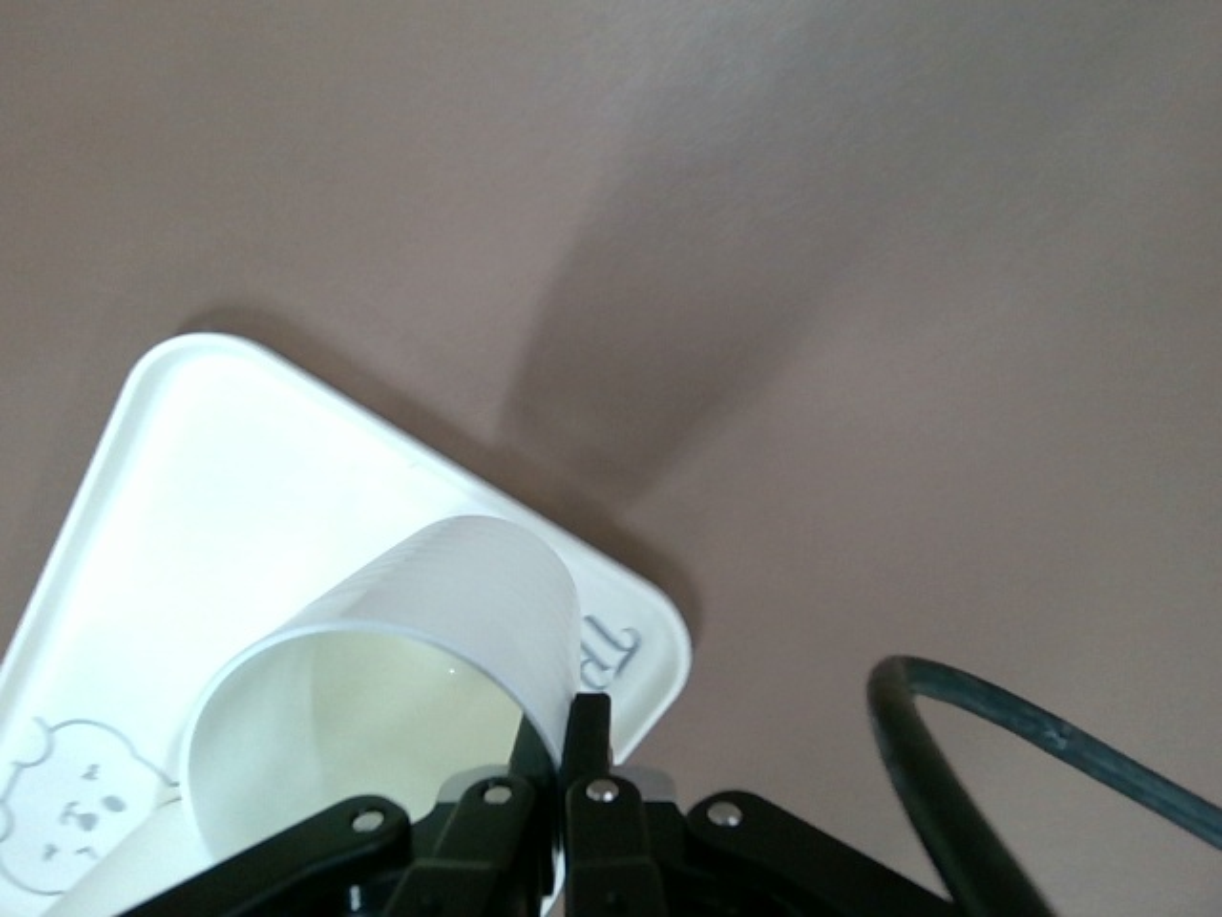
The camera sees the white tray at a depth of 10.5 in.
